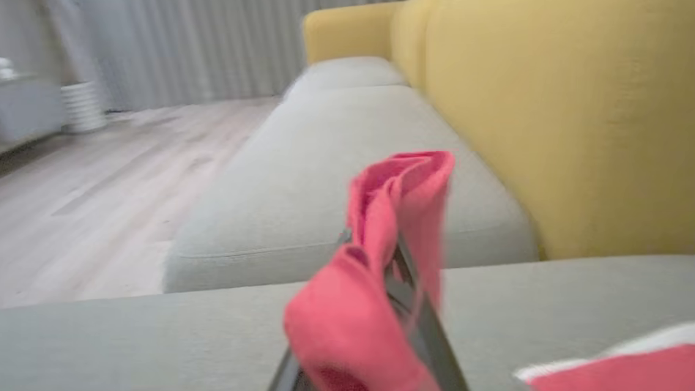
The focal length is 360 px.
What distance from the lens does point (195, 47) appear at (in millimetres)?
3329

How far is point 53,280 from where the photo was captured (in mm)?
1093

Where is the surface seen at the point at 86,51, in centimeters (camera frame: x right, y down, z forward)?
(-231.2, -127.4, 329.8)

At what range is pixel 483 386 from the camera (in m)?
0.229

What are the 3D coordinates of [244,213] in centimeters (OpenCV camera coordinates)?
(-15.7, 2.8, 55.9)

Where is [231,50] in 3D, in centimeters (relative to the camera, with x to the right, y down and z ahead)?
(-103.4, -130.3, 333.7)

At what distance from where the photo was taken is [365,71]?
1.794 meters

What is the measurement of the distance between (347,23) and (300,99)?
56.51 inches

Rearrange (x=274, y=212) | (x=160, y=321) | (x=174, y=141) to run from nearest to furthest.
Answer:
(x=160, y=321), (x=274, y=212), (x=174, y=141)

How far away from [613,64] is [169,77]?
146.63 inches

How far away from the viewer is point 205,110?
3.175 m

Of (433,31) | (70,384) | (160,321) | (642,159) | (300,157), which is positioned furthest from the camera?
(433,31)

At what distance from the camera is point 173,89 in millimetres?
3473

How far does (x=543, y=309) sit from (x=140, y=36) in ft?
12.705

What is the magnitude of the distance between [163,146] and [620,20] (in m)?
2.403

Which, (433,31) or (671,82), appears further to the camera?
(433,31)

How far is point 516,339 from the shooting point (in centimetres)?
26.2

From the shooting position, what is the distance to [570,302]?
0.299m

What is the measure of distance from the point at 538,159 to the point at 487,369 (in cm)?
38.0

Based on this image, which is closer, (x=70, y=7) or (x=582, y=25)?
(x=582, y=25)

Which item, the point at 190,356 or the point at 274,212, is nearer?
the point at 190,356

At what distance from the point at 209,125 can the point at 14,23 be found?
150.4 cm

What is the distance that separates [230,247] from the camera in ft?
1.673
